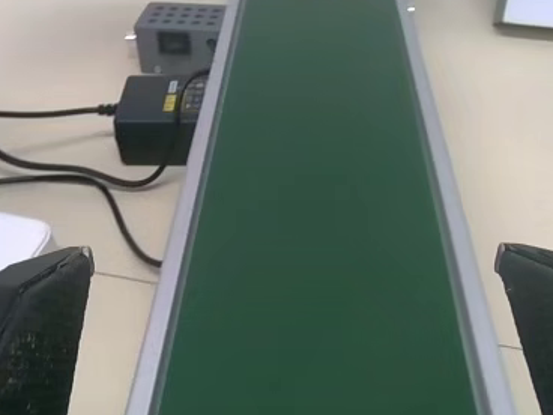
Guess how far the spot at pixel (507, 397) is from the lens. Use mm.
around 157 millimeters
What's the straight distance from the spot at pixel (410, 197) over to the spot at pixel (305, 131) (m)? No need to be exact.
around 0.05 meters
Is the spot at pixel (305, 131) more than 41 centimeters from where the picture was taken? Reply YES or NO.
NO
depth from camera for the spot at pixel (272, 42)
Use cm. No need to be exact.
around 30 centimeters
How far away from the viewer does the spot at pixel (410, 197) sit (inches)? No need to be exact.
around 8 inches
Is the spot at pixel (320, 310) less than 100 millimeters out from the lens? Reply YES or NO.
NO
